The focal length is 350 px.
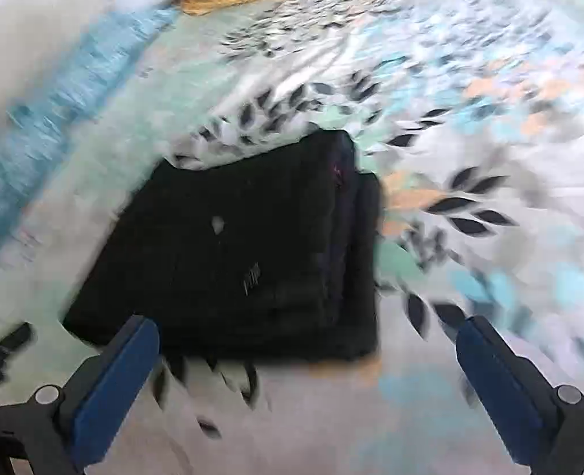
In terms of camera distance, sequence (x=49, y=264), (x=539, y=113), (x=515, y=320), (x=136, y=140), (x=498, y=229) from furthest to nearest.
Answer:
(x=136, y=140) > (x=49, y=264) > (x=539, y=113) > (x=498, y=229) > (x=515, y=320)

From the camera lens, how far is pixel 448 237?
27.0 cm

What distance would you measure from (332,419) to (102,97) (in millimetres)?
1011

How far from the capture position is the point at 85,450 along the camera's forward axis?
0.059m

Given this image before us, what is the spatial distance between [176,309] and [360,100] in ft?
1.098

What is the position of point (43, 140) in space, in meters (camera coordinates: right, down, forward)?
(-0.644, -0.236, 0.723)

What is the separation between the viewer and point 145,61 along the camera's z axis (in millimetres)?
940

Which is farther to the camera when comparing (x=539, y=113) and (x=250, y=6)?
(x=250, y=6)

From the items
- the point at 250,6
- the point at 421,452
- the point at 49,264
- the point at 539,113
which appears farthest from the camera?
the point at 250,6

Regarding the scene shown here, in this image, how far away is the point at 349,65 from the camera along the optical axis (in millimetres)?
487

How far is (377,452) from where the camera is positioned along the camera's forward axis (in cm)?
19.1

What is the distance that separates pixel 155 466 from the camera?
0.231 m

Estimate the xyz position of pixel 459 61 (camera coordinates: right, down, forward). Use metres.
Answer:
(0.231, -0.241, 0.405)

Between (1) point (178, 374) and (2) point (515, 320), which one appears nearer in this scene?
(2) point (515, 320)

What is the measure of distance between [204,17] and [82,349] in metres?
1.136

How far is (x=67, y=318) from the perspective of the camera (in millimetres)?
315

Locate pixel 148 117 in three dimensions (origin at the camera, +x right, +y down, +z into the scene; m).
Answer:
(-0.296, -0.240, 0.649)

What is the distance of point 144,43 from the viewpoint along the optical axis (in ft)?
3.437

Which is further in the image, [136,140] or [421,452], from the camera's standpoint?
[136,140]

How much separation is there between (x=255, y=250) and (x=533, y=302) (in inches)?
8.25

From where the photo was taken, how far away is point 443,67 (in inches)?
16.00

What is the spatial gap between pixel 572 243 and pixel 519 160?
10.5cm

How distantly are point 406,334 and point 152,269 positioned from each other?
0.224 m
